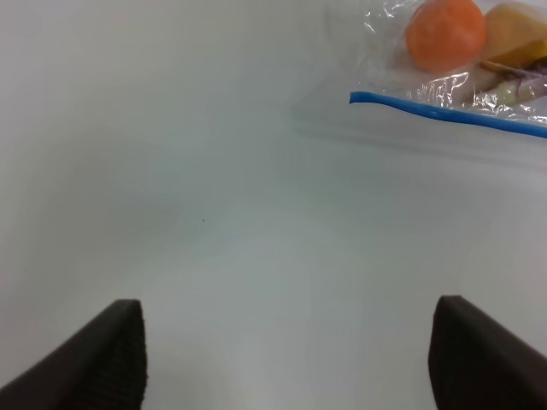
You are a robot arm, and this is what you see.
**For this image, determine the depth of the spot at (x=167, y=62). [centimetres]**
54.4 cm

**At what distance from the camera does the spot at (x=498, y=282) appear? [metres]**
0.463 m

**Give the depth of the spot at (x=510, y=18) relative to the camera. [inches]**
20.2 in

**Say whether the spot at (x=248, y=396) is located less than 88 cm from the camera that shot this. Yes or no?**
yes

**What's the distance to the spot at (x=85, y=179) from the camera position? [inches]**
18.7 in

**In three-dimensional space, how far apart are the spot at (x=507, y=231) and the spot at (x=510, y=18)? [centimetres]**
21.0 cm

